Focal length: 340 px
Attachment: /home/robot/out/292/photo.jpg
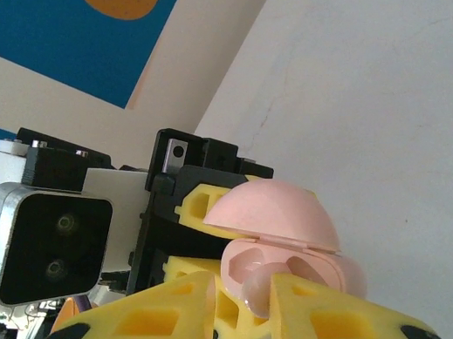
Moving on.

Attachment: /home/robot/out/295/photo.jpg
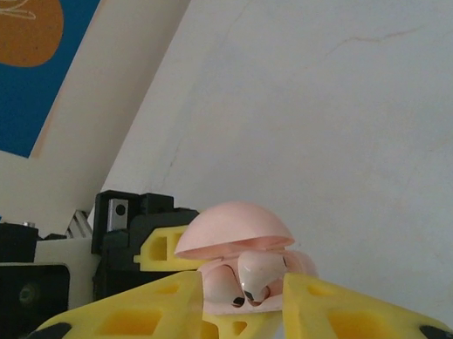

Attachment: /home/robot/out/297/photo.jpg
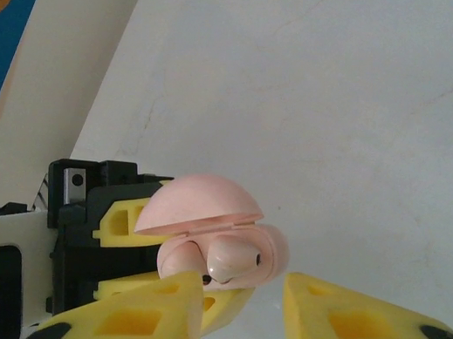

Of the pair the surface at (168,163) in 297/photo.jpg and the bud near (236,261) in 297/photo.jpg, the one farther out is the surface at (168,163) in 297/photo.jpg.
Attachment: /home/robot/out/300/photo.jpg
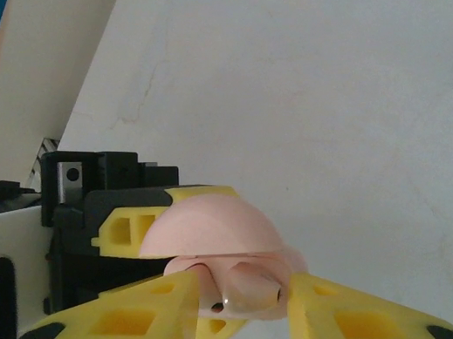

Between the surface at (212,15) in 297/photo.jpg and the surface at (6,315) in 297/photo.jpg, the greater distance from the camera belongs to the surface at (212,15) in 297/photo.jpg.
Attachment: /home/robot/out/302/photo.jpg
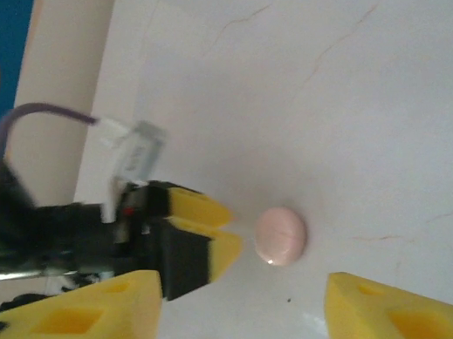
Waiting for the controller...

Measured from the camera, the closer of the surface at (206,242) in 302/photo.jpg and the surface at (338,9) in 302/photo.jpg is the surface at (206,242) in 302/photo.jpg.
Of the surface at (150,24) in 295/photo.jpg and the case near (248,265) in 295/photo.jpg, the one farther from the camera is the surface at (150,24) in 295/photo.jpg.
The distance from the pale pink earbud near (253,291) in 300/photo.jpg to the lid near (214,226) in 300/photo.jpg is 2.0 cm.
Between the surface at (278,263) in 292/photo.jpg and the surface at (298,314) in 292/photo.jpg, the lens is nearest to the surface at (298,314) in 292/photo.jpg.
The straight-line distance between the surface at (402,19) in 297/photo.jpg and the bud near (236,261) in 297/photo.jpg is 26.4 cm.
